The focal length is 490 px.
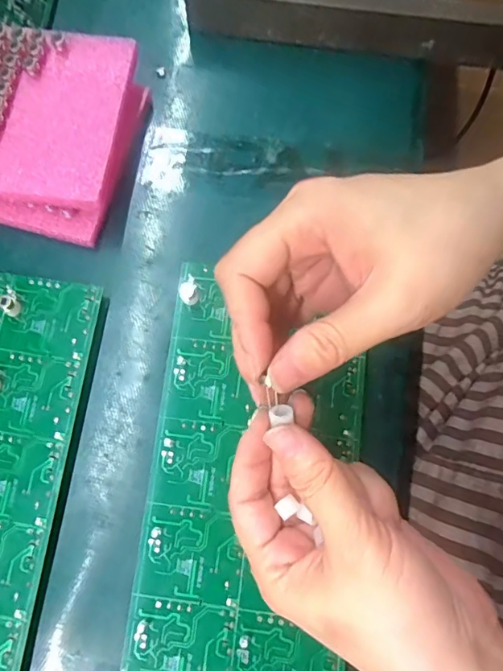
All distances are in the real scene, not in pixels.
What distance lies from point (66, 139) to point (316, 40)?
7.06 inches

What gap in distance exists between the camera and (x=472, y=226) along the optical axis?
18.3cm

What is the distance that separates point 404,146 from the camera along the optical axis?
33.8cm

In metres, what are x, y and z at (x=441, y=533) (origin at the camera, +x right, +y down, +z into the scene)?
(0.124, 0.131, 0.314)

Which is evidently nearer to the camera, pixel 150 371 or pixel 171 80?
pixel 150 371

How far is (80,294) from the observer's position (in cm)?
28.6

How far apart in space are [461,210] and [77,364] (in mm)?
202

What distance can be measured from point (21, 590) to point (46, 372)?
114mm

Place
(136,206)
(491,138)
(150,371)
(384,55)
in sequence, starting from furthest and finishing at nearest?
(491,138) → (384,55) → (136,206) → (150,371)

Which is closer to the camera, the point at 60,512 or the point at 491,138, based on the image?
the point at 60,512

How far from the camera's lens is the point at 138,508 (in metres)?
0.25

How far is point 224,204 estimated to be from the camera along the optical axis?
1.042 feet

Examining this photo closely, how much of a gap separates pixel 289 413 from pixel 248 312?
0.141 feet

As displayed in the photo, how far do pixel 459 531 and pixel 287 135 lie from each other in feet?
0.91

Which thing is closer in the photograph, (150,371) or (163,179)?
(150,371)

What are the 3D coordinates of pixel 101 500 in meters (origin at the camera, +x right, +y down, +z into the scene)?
(-0.082, 0.091, 0.255)

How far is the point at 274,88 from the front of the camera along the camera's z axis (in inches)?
13.57

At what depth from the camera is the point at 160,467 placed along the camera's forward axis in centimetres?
25.3

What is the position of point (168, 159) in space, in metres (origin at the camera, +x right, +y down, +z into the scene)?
(-0.054, -0.110, 0.326)

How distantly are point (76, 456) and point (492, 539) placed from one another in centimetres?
25.1

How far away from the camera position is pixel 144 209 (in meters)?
0.32

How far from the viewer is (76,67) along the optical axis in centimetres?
31.1

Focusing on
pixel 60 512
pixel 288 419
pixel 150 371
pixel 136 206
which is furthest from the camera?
pixel 136 206
